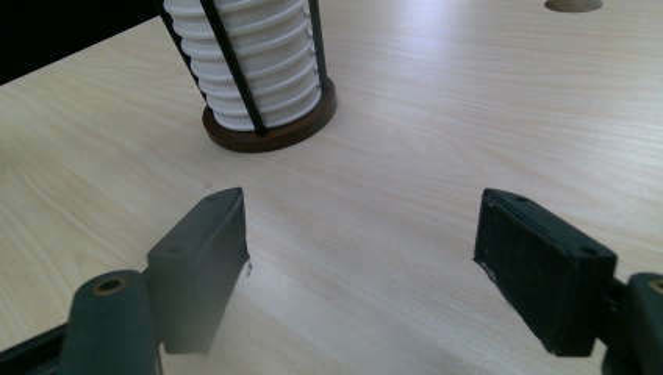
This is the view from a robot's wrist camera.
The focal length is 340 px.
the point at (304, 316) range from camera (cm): 15.1
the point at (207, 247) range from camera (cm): 7.2
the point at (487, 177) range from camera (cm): 19.2
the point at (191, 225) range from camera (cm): 7.8
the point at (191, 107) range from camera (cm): 30.5
